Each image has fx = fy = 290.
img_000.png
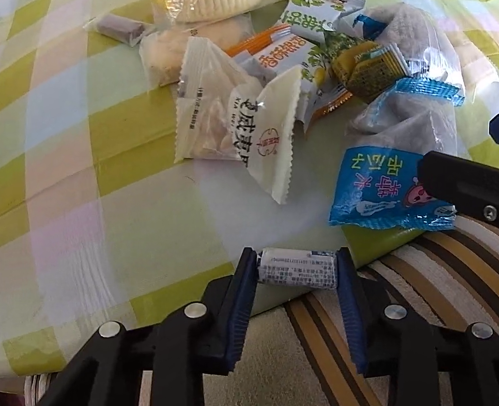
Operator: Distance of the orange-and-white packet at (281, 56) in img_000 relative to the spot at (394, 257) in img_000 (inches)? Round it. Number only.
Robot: 5
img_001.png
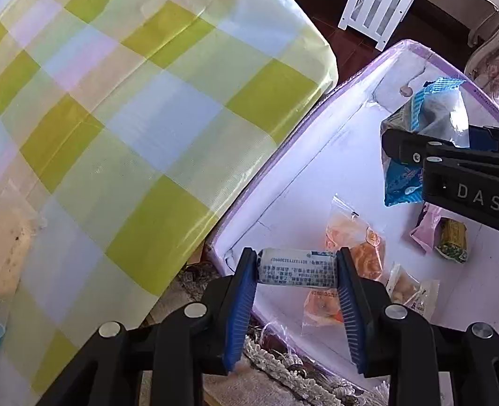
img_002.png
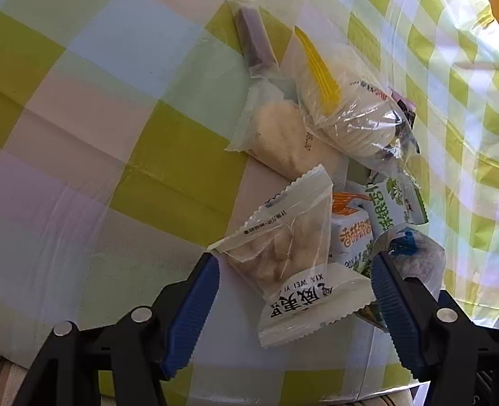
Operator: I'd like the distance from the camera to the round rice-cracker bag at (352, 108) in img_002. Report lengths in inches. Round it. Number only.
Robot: 5
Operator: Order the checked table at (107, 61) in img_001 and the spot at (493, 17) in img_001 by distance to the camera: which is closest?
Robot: checked table at (107, 61) in img_001
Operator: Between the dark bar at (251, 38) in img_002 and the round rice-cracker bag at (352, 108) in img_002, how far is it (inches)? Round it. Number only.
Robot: 3
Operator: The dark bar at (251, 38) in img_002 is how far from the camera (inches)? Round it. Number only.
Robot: 6
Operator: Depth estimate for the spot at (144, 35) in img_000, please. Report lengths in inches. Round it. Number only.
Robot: 7
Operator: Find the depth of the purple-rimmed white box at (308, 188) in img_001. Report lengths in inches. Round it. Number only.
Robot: 12
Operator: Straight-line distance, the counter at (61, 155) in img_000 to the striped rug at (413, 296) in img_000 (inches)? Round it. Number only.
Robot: 8
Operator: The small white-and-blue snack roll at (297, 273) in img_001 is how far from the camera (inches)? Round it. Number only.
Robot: 4
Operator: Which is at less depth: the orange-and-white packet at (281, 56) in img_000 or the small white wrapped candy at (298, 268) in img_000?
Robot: small white wrapped candy
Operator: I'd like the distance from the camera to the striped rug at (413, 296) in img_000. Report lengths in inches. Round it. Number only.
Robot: 4
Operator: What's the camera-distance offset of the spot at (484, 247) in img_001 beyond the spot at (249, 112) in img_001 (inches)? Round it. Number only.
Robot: 4
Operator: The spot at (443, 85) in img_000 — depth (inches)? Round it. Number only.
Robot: 5
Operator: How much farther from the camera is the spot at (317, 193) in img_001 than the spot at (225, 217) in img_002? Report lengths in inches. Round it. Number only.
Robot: 6
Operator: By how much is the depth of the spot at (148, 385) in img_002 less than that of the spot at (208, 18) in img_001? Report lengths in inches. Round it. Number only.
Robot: 6
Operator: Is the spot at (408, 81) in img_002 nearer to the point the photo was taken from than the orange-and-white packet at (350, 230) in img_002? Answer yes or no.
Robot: no
